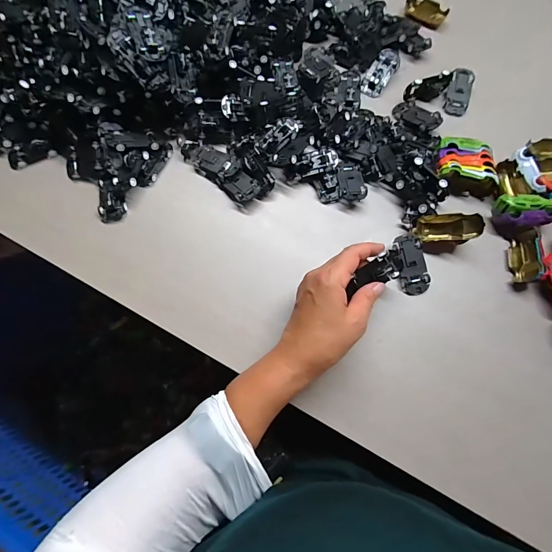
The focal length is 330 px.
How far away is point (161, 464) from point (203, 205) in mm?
279

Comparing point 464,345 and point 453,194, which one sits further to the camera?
point 453,194

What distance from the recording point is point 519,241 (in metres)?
0.382

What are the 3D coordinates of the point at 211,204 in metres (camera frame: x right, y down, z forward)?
(-0.080, -0.088, 0.412)

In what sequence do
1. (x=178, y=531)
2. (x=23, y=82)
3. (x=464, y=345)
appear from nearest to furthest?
(x=178, y=531), (x=464, y=345), (x=23, y=82)

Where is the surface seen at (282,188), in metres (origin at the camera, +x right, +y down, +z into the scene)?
(0.008, -0.108, 0.415)

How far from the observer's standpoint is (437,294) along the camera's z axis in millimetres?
365

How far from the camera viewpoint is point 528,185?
39.4 cm

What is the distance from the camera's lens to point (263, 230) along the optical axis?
0.396m

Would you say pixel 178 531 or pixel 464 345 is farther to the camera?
pixel 464 345

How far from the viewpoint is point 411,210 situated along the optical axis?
39.4cm

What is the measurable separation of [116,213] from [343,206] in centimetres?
27.1

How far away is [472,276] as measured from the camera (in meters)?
0.373

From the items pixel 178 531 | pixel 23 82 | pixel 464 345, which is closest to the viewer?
pixel 178 531

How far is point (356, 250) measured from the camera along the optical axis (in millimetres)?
323

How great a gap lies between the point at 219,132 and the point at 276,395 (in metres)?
0.323

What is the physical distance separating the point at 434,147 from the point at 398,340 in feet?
0.834

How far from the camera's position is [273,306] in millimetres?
367

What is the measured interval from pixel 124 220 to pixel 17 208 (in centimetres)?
13.9

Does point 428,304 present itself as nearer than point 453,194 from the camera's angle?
Yes

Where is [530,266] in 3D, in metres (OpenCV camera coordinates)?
(0.285, -0.011, 0.374)

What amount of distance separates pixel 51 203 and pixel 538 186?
579 mm

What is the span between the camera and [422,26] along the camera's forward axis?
1.646 feet
